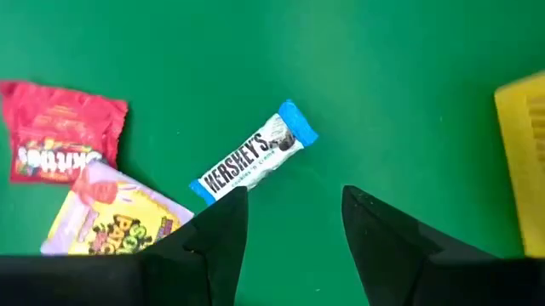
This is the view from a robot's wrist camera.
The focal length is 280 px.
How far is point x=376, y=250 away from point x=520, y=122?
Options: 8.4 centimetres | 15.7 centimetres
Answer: 15.7 centimetres
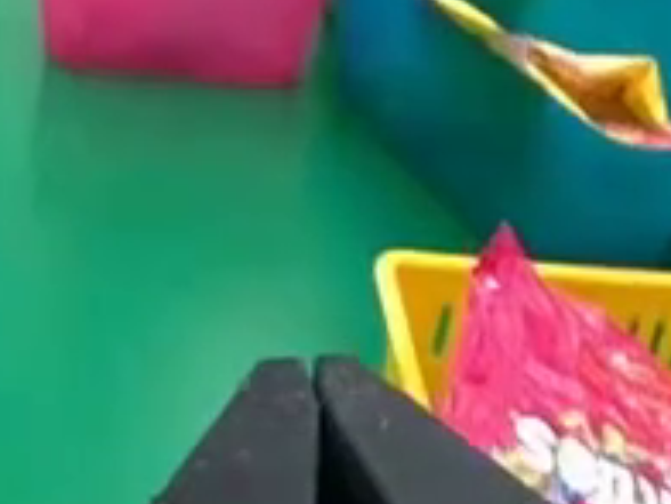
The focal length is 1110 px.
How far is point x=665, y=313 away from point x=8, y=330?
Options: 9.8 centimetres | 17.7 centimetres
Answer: 17.7 centimetres
